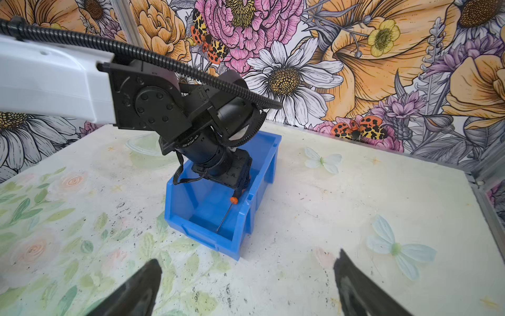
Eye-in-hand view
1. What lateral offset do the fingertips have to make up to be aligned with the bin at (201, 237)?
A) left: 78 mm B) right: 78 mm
A
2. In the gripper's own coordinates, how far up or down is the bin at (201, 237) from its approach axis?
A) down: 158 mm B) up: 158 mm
A
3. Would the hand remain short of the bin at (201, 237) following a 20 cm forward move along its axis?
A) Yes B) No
B
